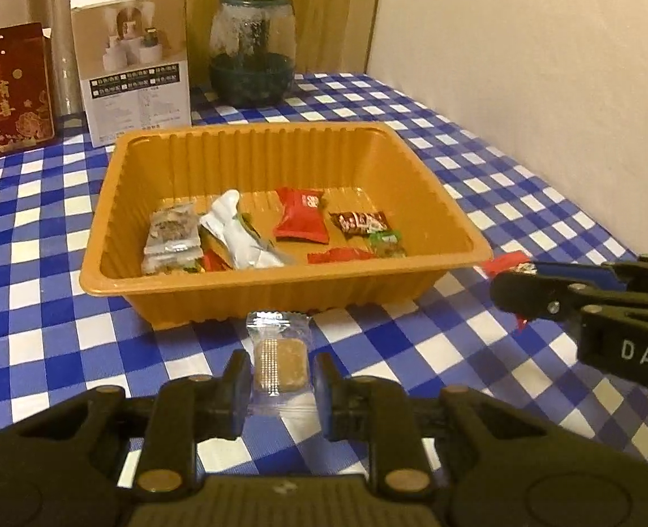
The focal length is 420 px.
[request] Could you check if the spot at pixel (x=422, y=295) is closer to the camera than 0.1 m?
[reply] No.
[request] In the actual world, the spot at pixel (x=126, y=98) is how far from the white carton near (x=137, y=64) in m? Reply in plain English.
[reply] The 3D distance between the spot at pixel (x=126, y=98) and the white carton near (x=137, y=64) comes to 0.046 m.
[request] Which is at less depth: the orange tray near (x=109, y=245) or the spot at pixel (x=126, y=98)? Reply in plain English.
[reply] In this photo, of the orange tray near (x=109, y=245) and the spot at pixel (x=126, y=98), the one closer to the camera is the orange tray near (x=109, y=245).
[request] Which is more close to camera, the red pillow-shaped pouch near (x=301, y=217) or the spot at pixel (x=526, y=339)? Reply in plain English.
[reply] In the comparison between the red pillow-shaped pouch near (x=301, y=217) and the spot at pixel (x=526, y=339), the closer to the camera is the spot at pixel (x=526, y=339).
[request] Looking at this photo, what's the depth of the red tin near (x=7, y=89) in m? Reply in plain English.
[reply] From the lens, the red tin near (x=7, y=89) is about 0.362 m away.
